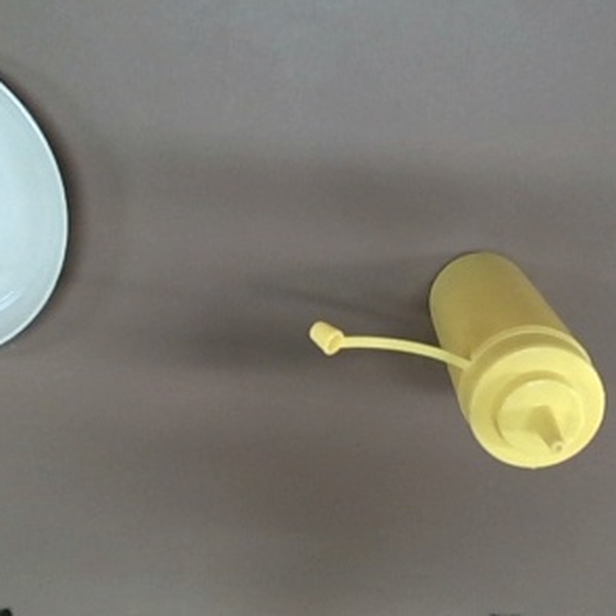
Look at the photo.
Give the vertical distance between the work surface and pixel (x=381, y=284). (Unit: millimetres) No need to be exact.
0 millimetres

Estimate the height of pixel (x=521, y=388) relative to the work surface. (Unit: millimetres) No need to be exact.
171 millimetres

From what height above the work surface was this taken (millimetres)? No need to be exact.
495 millimetres

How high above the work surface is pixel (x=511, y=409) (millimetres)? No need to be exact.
172 millimetres

